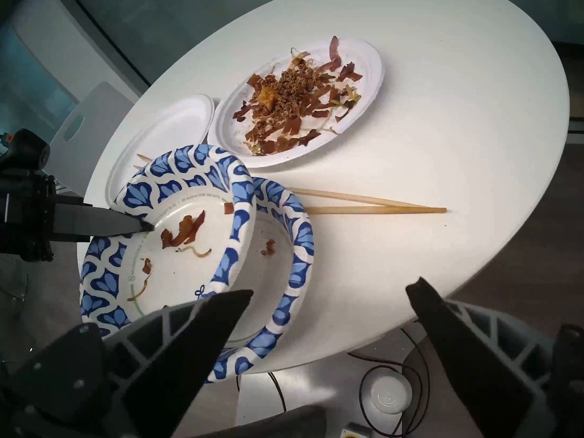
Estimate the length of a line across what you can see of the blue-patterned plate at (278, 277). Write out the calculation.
Physical size ≈ 13.6 cm
Opposite edges: (251, 367), (290, 191)
Size in pixels = √((290 − 251)² + (367 − 191)²) = 180 px
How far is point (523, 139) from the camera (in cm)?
21.8
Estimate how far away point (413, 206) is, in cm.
22.3
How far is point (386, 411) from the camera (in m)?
0.66
